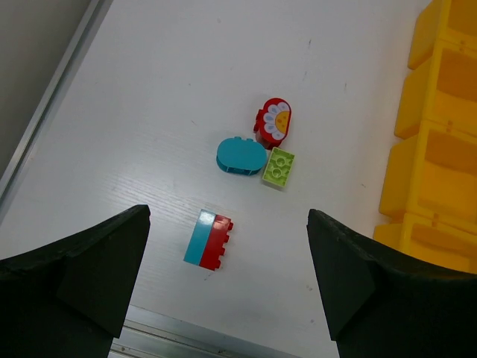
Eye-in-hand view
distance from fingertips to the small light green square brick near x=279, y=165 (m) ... 0.242
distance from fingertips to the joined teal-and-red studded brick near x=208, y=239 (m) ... 0.204
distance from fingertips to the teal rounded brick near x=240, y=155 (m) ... 0.225
